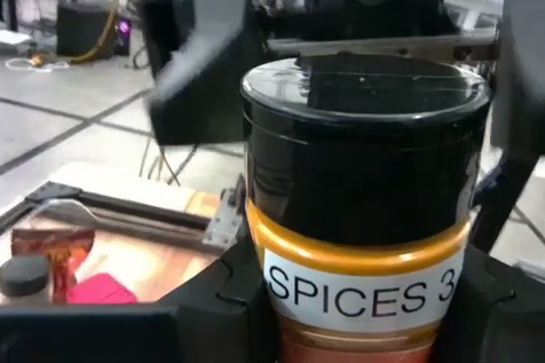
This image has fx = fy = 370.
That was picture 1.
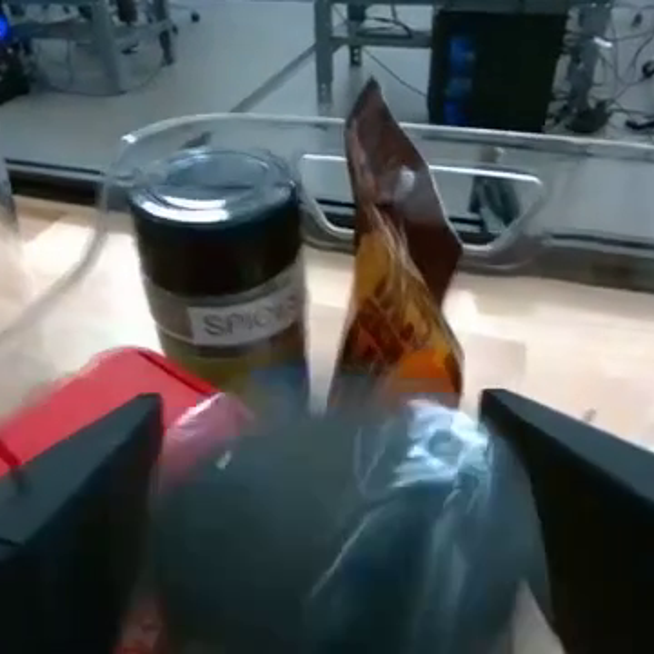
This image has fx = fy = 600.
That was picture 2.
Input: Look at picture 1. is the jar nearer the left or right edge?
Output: right
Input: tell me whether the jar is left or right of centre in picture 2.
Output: left
